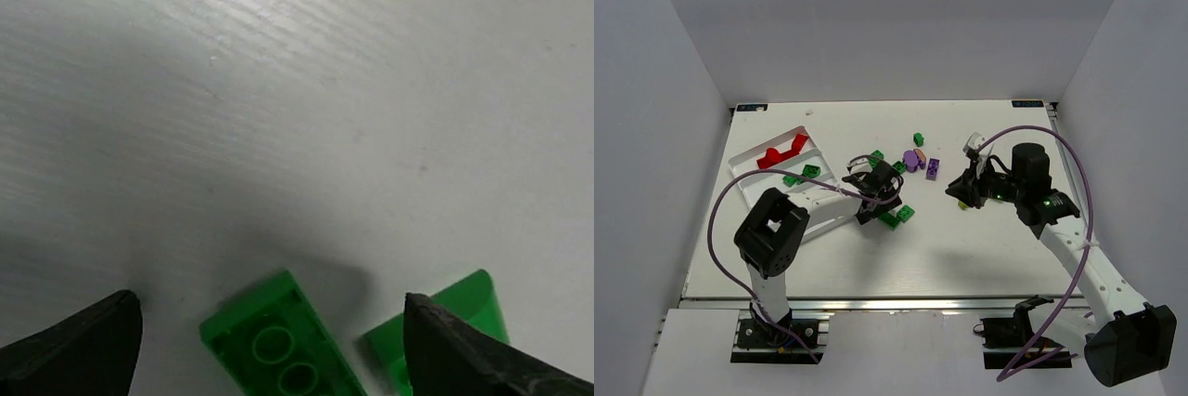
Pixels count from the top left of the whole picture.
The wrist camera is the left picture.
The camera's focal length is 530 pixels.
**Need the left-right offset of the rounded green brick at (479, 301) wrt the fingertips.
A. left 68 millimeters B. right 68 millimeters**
B. right 68 millimeters

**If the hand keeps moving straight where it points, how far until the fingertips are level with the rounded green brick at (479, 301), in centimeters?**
1.2 centimeters

